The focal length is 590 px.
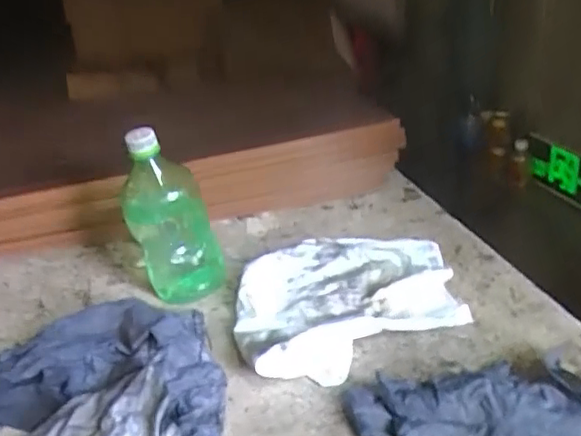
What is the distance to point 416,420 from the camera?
48.6 cm

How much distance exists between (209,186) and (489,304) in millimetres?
384

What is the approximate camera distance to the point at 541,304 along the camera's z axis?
626 mm

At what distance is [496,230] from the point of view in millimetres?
1729

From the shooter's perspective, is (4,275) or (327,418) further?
(4,275)

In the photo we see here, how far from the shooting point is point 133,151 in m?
0.608

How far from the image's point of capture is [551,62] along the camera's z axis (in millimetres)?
1275

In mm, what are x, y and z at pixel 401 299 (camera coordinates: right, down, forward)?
(116, 86, 631)

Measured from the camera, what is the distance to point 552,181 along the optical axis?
59.87 inches

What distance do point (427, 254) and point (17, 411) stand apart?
465mm

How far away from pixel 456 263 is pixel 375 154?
21.4cm

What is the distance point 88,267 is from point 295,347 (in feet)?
1.120

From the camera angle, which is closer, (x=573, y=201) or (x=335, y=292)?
(x=335, y=292)

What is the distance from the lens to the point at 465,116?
1.676 m

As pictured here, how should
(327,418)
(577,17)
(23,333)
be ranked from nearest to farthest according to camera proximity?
(327,418) → (23,333) → (577,17)

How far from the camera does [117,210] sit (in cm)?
75.0

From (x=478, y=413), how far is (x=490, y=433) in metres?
0.017

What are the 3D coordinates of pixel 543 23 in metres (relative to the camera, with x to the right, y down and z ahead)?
(0.511, -0.394, 1.231)

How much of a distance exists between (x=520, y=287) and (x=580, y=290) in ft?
2.871

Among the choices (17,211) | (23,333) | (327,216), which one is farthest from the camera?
(327,216)

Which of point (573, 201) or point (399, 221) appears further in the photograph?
point (573, 201)

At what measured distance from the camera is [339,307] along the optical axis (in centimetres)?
62.9

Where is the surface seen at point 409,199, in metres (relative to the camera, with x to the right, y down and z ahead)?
(0.165, -0.026, 0.834)
